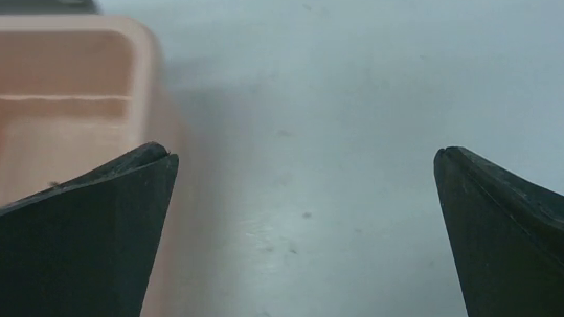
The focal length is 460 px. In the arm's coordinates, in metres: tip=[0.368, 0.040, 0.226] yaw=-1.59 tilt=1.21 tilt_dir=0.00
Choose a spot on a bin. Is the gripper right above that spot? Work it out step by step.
Bin: pixel (138, 54)
Where the gripper would land: (316, 219)
Error right in the image ≈ -0.103 m
Error up in the image ≈ 0.083 m
Image right, in the arm's axes = (cos(yaw), sin(yaw)) = (cos(-1.59), sin(-1.59)) = (-0.019, -1.000)
Image up, in the arm's axes = (-sin(yaw), cos(yaw)) = (1.000, -0.019)
Move = error right * image right + error up * image up = -0.103 * (-0.019, -1.000) + 0.083 * (1.000, -0.019) = (0.085, 0.101) m
New position = tip + move = (0.368, 0.040) + (0.085, 0.101) = (0.453, 0.141) m
Length of the move = sqrt(0.085^2 + 0.101^2) = 0.132 m
Lined up (within 0.02 m)? 0.132 >= 0.02, so no
